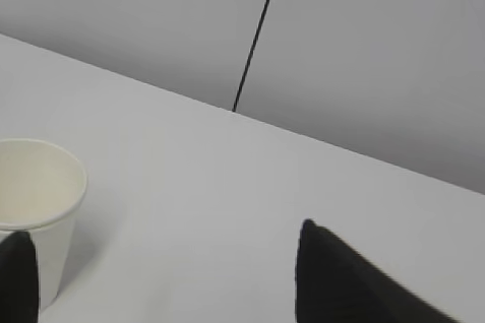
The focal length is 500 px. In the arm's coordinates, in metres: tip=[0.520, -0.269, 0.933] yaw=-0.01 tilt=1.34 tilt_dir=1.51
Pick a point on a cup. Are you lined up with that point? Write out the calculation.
Cup: pixel (15, 206)
Where the gripper would land if lowered vertically: below the picture
Offset right in the picture ≈ -0.063 m
Offset up in the picture ≈ 0.141 m
Picture right, in the arm's axes = (cos(yaw), sin(yaw)) = (cos(-0.01), sin(-0.01)) = (1.000, -0.010)
Picture up, in the arm's axes = (-sin(yaw), cos(yaw)) = (0.010, 1.000)
Move = offset right · picture right + offset up · picture up = -0.063 · (1.000, -0.010) + 0.141 · (0.010, 1.000) = (-0.062, 0.142) m
New position = tip + move = (0.520, -0.269) + (-0.062, 0.142) = (0.458, -0.127) m
Length of the move = √((-0.062)² + 0.142²) = 0.155 m
Lined up (within 0.02 m)? 0.155 ≥ 0.02, so no
